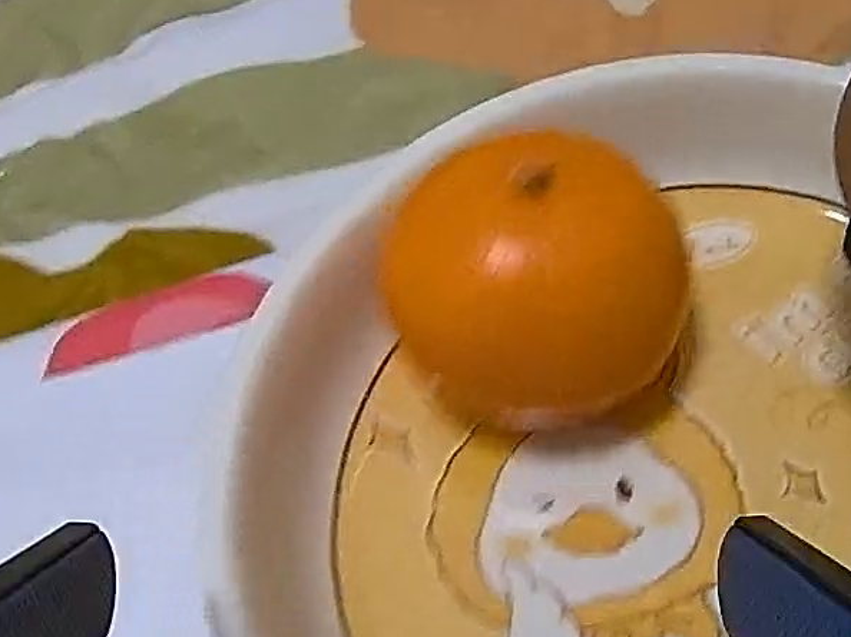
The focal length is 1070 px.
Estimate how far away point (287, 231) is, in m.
0.501
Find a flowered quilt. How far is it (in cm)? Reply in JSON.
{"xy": [29, 20], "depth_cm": 62.5}
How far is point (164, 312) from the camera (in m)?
0.277
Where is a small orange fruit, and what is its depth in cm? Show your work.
Pixel: (530, 278)
Edge pixels: (399, 339), (674, 220)
Size in the image = √((674 − 399)² + (339 − 220)²) = 300 px
Real size ≈ 5.8 cm
Distance from the camera = focal length × real size ÷ size in the image = 1070 × 5.8 ÷ 300 = 20.7 cm
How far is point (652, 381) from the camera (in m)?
0.223
